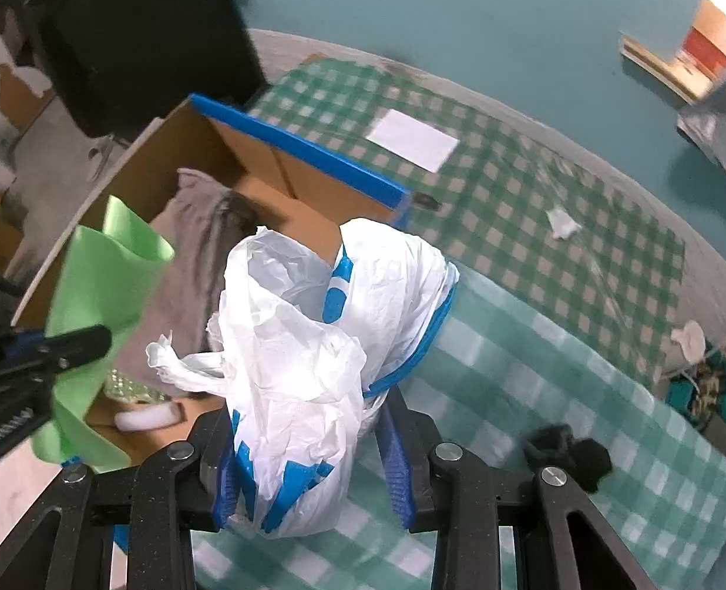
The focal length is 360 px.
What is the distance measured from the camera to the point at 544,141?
723 mm

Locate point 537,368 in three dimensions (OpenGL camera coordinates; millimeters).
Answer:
(155, -63, -289)

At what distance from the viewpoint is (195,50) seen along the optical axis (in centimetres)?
78.8

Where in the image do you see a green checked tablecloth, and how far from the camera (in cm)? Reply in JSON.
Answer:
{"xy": [565, 335], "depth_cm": 29.5}

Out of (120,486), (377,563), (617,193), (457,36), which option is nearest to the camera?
(120,486)

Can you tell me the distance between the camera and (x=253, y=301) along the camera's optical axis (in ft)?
0.275

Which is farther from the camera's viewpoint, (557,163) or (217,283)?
(557,163)

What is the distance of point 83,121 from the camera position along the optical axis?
2.536 ft

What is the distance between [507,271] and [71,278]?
67.7 cm

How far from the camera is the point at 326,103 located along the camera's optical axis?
0.833m

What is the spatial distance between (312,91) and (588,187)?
2.392 feet

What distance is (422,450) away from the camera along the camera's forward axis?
83 millimetres

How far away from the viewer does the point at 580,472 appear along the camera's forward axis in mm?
228

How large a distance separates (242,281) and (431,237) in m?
0.624

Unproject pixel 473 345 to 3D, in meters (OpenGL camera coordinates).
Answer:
(0.095, -0.043, -0.298)

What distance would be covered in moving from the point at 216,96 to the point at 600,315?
1.222 m

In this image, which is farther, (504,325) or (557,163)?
(557,163)

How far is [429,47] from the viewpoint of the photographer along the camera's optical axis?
695 millimetres
